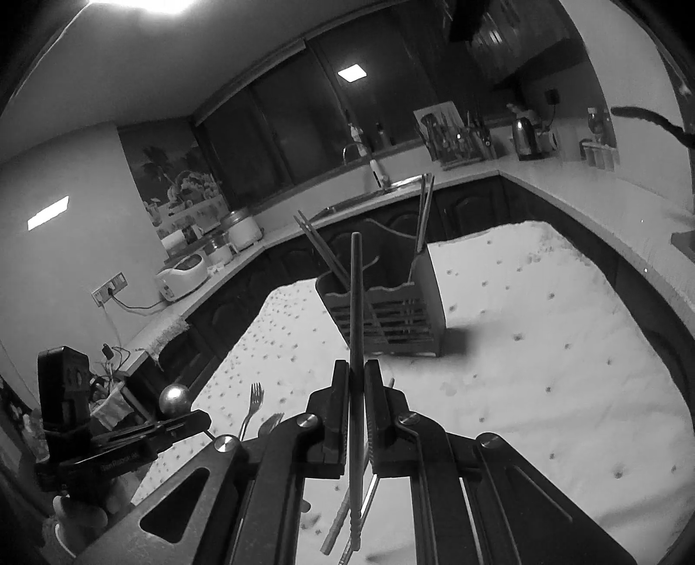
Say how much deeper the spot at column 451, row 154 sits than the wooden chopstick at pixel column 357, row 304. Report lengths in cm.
127.6
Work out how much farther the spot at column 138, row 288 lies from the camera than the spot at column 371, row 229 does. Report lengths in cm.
91.8
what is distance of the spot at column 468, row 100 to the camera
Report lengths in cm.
138.9
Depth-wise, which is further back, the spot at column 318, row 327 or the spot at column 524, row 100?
spot at column 524, row 100
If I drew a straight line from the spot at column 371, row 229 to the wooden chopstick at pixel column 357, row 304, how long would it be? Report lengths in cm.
25.3
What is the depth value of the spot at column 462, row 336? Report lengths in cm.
35.8
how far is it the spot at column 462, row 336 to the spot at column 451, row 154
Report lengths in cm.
147.8
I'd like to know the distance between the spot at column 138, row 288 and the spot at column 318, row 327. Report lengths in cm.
146.1
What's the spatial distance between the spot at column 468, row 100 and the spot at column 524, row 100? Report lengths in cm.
45.3
